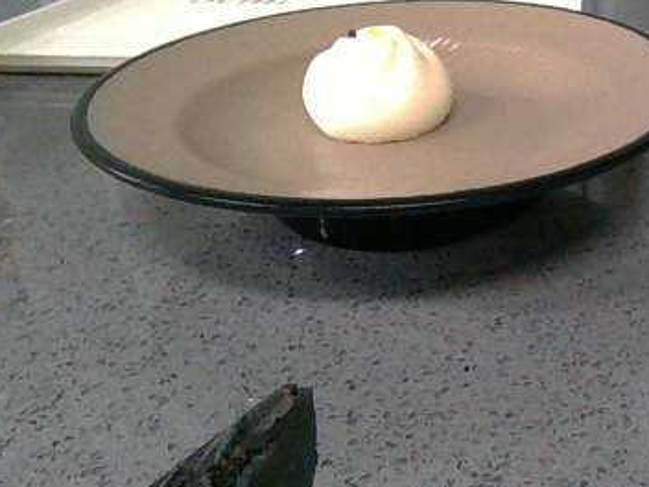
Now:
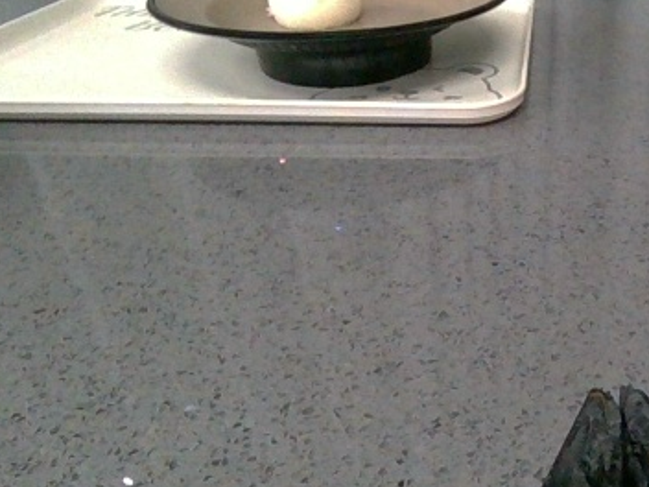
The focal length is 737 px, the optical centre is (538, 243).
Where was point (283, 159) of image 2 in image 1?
hidden
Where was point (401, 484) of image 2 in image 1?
[468, 367]
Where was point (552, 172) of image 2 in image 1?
hidden
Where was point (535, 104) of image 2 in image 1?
hidden
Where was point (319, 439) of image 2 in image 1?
[390, 331]
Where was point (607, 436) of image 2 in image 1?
on the gripper
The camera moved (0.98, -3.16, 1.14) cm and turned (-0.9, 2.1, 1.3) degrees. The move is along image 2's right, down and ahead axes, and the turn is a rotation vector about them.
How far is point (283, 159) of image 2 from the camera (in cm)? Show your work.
Match in image 1: hidden, so can't triangulate
Depth by eye ≈ 36.7 cm
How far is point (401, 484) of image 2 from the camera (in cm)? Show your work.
Match in image 1: (468, 367)
Lens distortion: small
Without the rotation = (468, 367) rotated by (0.9, -2.1, -1.3) degrees = (444, 357)
Parallax in y = 357 - 484 = -127 px
Pixels from centre = 357 - 243 = 114 px
Depth = (focal length × move down - pixels from centre × move ahead) / parallax = (737 × (-3.16) - 114 × 1.14) / (-127) = (-2328.92 - 129.96) / (-127) = -2458.88 / (-127) = 19.4 cm
